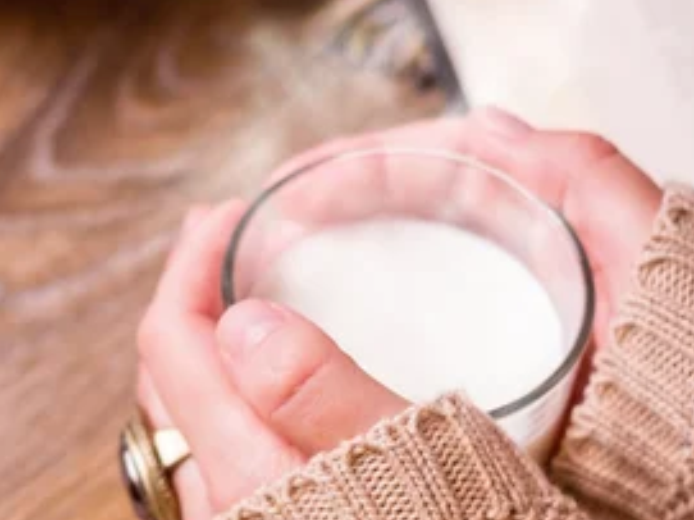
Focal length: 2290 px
distance between the glass of milk at (428, 280) and the small metal ring at (152, 472) (centimetres) ... 7.7
